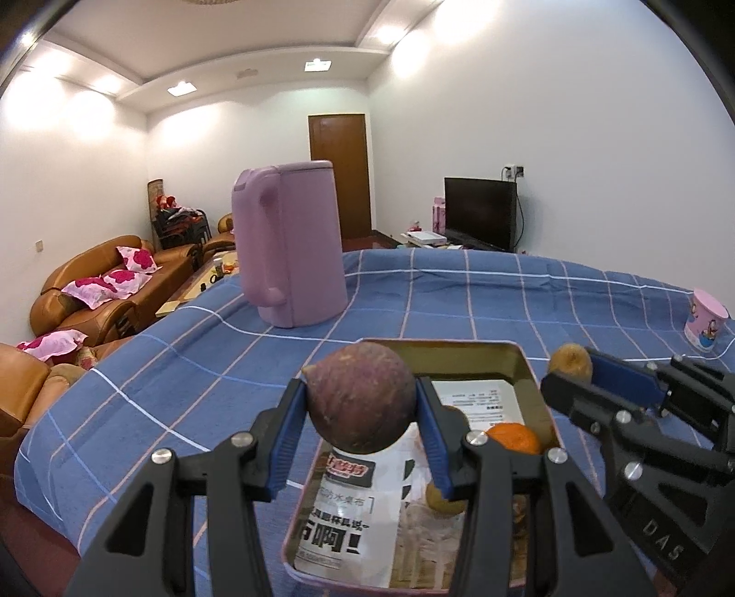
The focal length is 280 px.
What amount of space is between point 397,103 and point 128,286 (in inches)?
135.27

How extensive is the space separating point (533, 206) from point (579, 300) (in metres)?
1.372

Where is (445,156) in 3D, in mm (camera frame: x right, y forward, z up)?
(762, 2122, 1395)

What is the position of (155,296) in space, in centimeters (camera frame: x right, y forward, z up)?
(-165.8, 184.6, 14.0)

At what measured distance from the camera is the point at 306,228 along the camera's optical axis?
13.05 inches

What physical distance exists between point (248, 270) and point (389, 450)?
224 mm

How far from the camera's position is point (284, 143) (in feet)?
11.490

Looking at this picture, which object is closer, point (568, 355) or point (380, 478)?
point (568, 355)

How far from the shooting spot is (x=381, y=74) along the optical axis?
2.816 meters

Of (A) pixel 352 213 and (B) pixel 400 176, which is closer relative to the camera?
(B) pixel 400 176

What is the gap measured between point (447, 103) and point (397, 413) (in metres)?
2.631

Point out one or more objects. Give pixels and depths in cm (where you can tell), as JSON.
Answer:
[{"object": "tall pink kettle", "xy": [290, 244], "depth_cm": 32.7}, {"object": "pink cup", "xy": [704, 320]}, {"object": "round purple-brown fruit", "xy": [361, 396], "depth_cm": 9.7}, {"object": "blue checked tablecloth", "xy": [435, 302], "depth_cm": 40.0}, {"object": "small brown fruit", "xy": [442, 501]}, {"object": "rectangular tin tray", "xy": [518, 356], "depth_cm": 21.3}]

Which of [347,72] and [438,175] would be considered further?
[347,72]

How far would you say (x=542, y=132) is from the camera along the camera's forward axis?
42.65 inches

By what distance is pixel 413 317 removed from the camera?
37.3 centimetres

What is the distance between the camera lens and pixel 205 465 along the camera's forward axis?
0.067 m

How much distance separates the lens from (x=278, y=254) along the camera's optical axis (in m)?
0.328

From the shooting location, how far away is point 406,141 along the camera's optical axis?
108.61 inches
